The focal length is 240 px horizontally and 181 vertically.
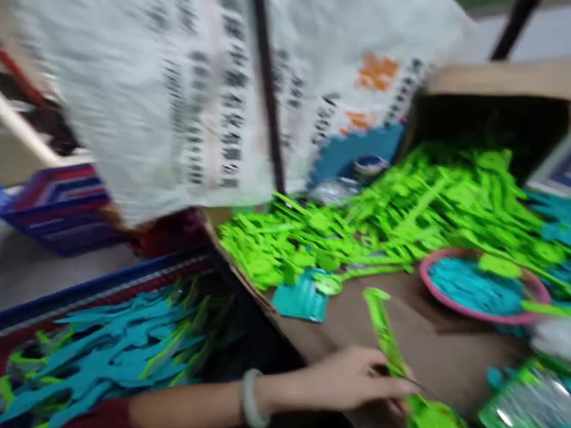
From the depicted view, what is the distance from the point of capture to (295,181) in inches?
26.66

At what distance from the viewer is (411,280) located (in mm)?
475

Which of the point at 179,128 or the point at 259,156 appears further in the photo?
the point at 259,156

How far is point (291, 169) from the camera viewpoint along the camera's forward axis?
63.6 cm

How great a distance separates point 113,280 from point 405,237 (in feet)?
3.383

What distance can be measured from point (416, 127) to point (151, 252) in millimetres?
1564

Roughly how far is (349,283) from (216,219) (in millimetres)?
463

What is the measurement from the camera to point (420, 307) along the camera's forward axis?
1.352 ft

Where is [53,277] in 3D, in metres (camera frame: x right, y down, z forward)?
(-1.505, 0.548, 1.600)

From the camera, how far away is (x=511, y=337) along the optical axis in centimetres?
34.6

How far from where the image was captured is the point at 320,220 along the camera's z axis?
0.574 meters

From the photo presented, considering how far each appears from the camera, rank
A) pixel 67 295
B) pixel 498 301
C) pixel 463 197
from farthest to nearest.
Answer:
pixel 67 295, pixel 463 197, pixel 498 301

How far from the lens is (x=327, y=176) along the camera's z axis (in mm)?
658

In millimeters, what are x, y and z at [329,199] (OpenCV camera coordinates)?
(122, -53, 668)

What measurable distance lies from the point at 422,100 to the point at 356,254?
0.511 meters

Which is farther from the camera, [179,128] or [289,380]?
[179,128]

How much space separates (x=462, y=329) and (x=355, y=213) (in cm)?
36.3

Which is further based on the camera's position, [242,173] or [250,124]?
[242,173]

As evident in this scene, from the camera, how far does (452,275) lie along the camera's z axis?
41.7 cm

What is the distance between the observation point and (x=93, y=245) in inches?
59.04

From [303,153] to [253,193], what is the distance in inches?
6.95

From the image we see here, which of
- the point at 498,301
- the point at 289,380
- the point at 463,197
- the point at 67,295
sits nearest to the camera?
the point at 289,380

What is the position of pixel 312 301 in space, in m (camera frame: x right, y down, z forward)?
(0.048, 0.206, 0.422)
